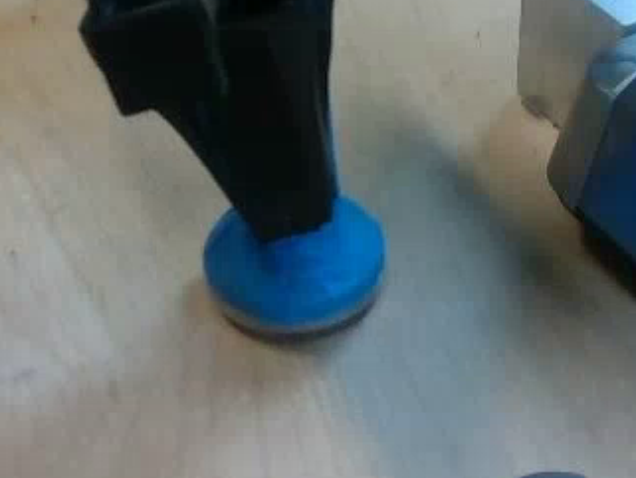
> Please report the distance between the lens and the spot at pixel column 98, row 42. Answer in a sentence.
The camera is separated from the spot at pixel column 98, row 42 by 0.213 metres.
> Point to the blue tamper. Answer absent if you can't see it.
column 294, row 266
